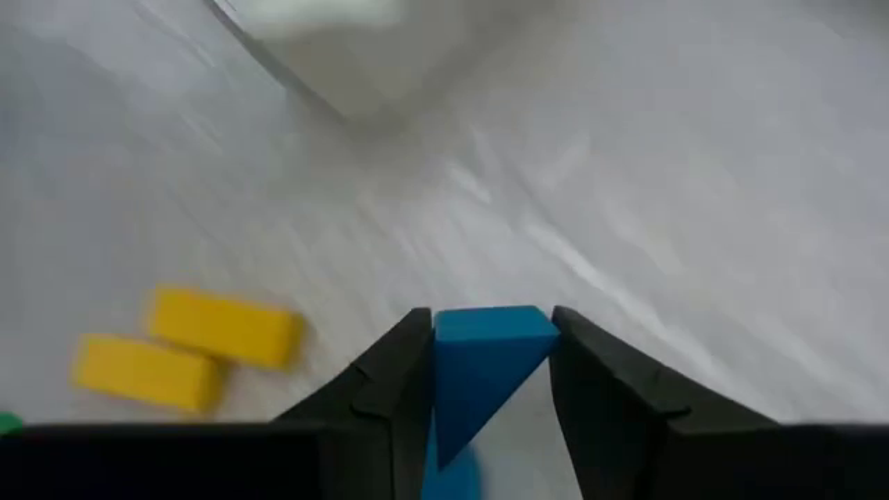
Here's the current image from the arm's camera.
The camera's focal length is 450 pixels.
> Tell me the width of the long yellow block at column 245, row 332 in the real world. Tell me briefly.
Maybe 2.5 cm.
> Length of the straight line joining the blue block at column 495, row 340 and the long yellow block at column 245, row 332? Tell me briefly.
~15.2 cm
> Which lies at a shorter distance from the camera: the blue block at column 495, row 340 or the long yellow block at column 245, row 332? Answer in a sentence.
It looks like the blue block is nearer.
